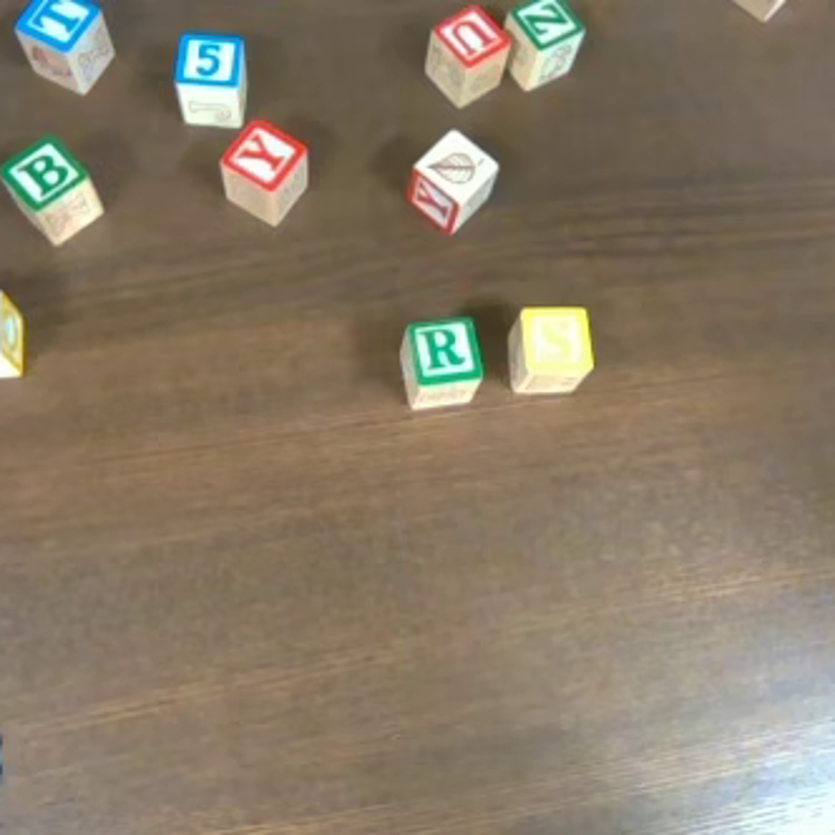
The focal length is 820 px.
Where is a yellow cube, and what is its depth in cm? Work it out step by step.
Location: (554, 360)
Edges: (550, 308), (550, 393)
Apparent span = 393 − 308 = 85 px
Real span ≈ 3.9 cm
Distance from the camera = focal length × real span / apparent span = 820 × 3.9 / 85 = 37.6 cm
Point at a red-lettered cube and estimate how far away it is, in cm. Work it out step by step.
Location: (267, 159)
Edges: (228, 148), (301, 194)
Apparent span = √((301 − 228)² + (194 − 148)²) = 86 px
Real span ≈ 3.9 cm
Distance from the camera = focal length × real span / apparent span = 820 × 3.9 / 86 = 37.2 cm
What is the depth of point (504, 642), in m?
0.358
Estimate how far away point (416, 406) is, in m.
0.378
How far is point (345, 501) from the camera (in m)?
0.368
